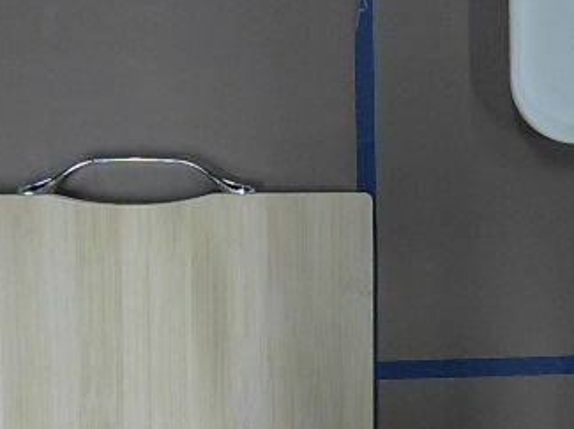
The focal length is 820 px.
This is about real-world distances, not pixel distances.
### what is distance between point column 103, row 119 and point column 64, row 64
1.3 inches.

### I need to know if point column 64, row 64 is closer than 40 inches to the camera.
Yes.

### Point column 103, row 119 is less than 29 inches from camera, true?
Yes.

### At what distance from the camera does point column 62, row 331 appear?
16.6 inches.

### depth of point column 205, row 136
16.9 inches.

